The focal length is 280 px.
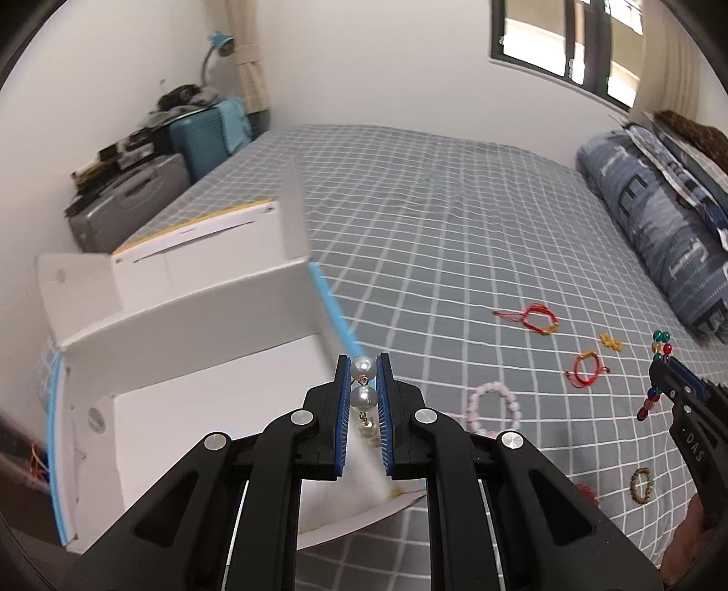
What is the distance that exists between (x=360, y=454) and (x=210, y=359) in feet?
0.685

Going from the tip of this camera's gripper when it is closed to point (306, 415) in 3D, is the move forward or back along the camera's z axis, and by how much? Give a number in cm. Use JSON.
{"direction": "back", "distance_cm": 5.4}

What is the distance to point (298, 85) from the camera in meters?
0.954

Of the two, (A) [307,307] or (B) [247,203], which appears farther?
(B) [247,203]

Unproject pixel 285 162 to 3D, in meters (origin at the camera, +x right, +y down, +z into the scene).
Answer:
(-0.264, -0.469, 0.856)

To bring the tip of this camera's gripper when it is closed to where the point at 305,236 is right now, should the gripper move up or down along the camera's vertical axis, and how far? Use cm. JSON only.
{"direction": "up", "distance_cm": 9.9}

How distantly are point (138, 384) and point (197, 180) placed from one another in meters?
0.870

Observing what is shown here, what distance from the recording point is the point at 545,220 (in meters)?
0.648

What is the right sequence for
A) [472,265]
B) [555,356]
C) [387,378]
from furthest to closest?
[472,265], [555,356], [387,378]

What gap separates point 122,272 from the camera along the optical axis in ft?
1.216

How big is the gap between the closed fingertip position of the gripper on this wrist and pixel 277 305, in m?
0.190

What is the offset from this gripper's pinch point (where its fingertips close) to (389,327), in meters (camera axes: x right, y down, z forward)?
(0.036, 0.003, 0.245)

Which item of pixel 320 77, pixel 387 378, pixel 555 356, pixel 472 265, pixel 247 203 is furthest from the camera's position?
pixel 320 77

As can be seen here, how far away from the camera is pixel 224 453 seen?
0.058m

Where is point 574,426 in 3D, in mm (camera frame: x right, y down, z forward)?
(271, 163, 252)

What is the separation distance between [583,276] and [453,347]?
0.408m

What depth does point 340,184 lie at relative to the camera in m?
0.736

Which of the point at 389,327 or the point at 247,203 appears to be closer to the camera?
the point at 389,327

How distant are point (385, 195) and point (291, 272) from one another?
50.1cm

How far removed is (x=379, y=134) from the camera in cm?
97.0

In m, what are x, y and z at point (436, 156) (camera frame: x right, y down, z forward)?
(0.264, -0.507, 0.881)

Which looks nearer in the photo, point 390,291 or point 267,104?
point 390,291

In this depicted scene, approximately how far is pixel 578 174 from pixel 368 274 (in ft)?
3.675

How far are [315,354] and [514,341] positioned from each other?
10.88 inches

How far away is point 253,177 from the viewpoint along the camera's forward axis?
788 millimetres

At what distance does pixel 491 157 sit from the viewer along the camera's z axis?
2.877 ft

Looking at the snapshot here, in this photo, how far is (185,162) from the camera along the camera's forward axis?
795 mm
